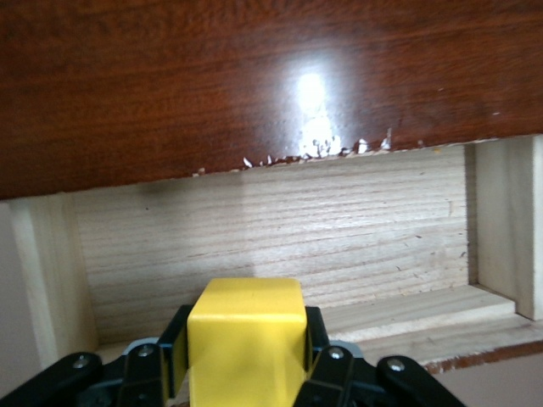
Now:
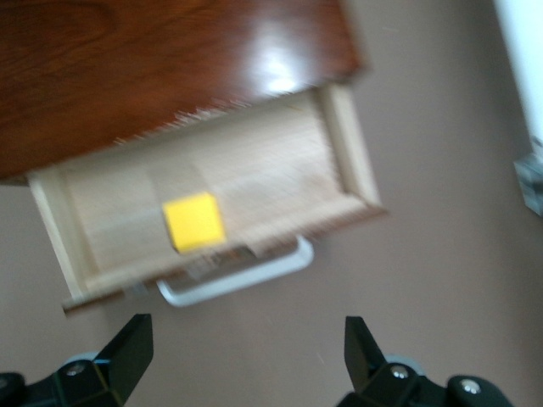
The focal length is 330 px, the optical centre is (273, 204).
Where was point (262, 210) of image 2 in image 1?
[358, 287]
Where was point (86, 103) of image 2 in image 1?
[149, 87]
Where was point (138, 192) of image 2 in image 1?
[183, 231]
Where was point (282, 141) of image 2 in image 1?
[406, 192]
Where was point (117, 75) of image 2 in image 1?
[216, 48]
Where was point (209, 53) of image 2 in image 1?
[386, 44]
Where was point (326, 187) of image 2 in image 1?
[450, 268]
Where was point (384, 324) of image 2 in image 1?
out of view
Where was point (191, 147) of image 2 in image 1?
[276, 177]
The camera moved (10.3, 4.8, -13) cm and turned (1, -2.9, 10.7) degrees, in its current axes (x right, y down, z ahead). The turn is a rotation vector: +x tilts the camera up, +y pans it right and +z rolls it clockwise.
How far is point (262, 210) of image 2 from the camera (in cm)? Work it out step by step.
Same point in image 1: (358, 287)
Lens distortion: small
Corrected for the turn = (358, 287) rotated by (-1, 2.9, -10.7) degrees = (391, 275)
Parallax in x = 391 − 262 = 129 px
Pixels from centre = 391 − 273 = 118 px
Depth = (focal length × move right − pixels from centre × move ahead) ÷ parallax = (330 × 10.3 − 118 × (-13)) ÷ 129 = (3399 − (-1534)) ÷ 129 = 4933 ÷ 129 = 38.2 cm
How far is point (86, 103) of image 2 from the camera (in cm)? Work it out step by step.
Same point in image 1: (149, 87)
Lens distortion: small
Corrected for the turn = (149, 87) rotated by (-1, 2.9, -10.7) degrees = (150, 118)
Parallax in x = 150 − 86 = 64 px
Pixels from centre = 150 − 273 = -123 px
Depth = (focal length × move right − pixels from centre × move ahead) ÷ parallax = (330 × 10.3 − (-123) × (-13)) ÷ 64 = (3399 − 1599) ÷ 64 = 1800 ÷ 64 = 28.1 cm
